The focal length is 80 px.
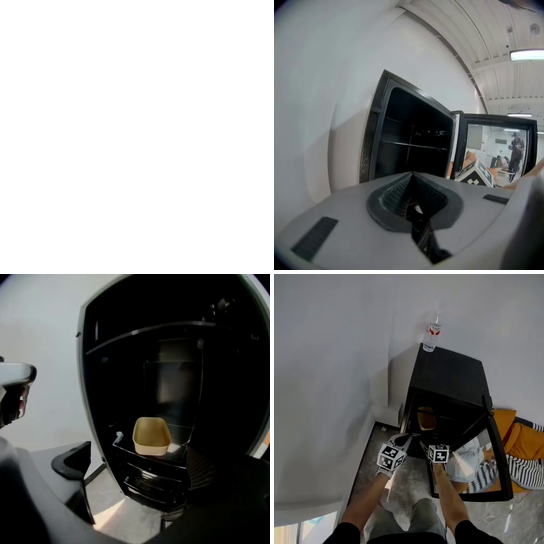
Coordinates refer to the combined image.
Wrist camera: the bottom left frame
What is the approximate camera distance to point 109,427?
25.7cm

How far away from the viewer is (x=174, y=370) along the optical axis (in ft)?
1.061

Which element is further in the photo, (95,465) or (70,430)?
(95,465)

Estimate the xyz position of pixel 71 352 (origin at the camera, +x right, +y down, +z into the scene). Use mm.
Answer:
(-392, -341, 349)

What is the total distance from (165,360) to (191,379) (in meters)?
0.146

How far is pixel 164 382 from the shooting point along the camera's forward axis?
1.206 ft

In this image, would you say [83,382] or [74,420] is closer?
[83,382]

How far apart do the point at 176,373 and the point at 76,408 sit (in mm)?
612

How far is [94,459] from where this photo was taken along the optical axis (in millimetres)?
605

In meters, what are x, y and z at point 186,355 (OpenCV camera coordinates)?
(0.226, -0.234, 0.269)

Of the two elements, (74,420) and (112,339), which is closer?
(112,339)

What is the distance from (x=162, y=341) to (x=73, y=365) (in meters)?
0.526

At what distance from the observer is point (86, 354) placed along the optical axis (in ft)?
0.483

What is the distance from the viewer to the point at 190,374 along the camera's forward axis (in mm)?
291

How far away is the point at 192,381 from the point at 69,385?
66.3 centimetres

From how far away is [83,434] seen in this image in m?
0.516

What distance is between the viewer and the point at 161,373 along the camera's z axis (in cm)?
36.0
